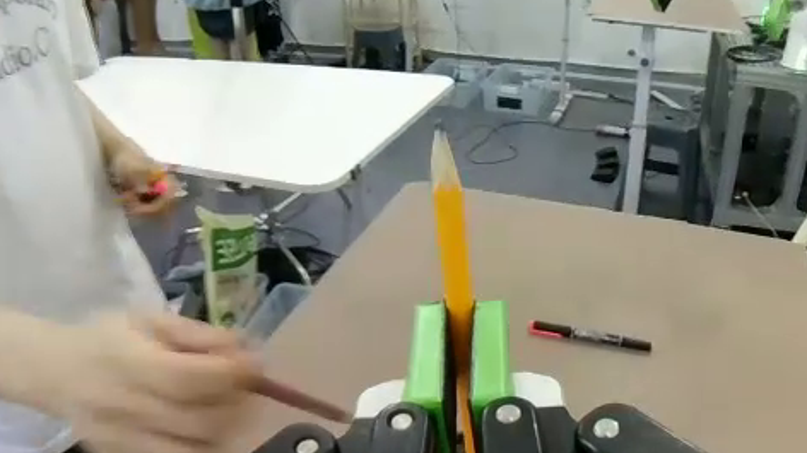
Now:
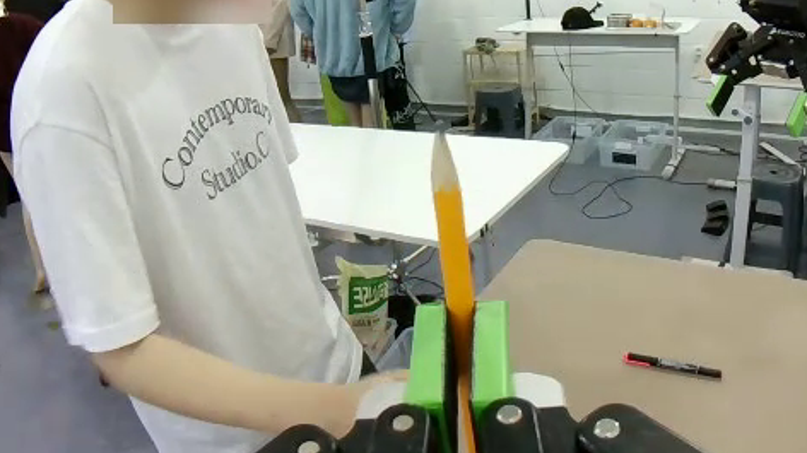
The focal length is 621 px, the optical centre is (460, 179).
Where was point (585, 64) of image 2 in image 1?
[470, 4]
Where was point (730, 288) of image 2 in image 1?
[651, 240]
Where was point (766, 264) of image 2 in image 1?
[661, 213]
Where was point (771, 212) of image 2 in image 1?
[666, 161]
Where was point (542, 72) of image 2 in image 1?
[425, 12]
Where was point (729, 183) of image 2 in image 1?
[618, 130]
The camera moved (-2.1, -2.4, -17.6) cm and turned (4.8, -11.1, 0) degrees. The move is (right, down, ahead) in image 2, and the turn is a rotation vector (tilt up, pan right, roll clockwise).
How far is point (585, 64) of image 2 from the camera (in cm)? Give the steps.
Match in image 1: (470, 4)
Lens distortion: small
Without the rotation = (470, 4) rotated by (-4.8, 11.1, 0) degrees = (591, 56)
Disparity in y = 56 − 64 = -8 px, too small to triangulate
Depth by eye ≈ 435.1 cm
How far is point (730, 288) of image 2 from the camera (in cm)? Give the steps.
Match in image 1: (651, 240)
Lens distortion: too large to triangulate
Depth by eye ≈ 91.0 cm
